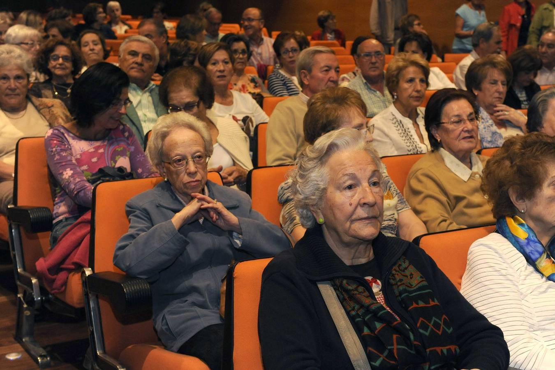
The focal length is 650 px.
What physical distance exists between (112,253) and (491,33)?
15.2ft

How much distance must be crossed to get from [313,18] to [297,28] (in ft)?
1.30

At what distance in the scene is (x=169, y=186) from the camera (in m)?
2.21

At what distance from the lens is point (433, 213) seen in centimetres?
247

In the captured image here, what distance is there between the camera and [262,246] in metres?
2.08

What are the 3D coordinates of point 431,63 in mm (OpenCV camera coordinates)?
(1521, -1203, 6465)

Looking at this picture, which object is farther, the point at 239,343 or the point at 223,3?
the point at 223,3

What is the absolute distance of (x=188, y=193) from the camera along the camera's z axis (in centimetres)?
217

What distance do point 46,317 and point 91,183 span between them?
44.1 inches

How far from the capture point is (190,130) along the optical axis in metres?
2.26

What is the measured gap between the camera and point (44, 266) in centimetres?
259

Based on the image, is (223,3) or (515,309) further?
(223,3)

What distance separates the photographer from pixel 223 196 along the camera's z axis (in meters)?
2.22

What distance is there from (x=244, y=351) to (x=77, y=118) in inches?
63.8

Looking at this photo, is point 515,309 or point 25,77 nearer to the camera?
point 515,309

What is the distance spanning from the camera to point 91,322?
2049mm

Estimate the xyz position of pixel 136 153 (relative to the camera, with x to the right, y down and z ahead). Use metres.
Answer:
(-0.62, -0.14, 2.88)

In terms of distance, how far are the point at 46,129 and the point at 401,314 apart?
8.60ft

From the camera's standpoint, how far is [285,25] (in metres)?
11.8

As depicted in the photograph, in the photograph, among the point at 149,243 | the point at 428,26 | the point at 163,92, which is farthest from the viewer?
the point at 428,26

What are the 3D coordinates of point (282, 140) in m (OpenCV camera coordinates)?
(0.03, -0.22, 3.21)

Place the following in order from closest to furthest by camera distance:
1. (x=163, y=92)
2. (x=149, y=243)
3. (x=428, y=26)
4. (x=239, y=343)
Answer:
(x=239, y=343) → (x=149, y=243) → (x=163, y=92) → (x=428, y=26)

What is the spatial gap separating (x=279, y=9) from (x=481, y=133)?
8.88 metres
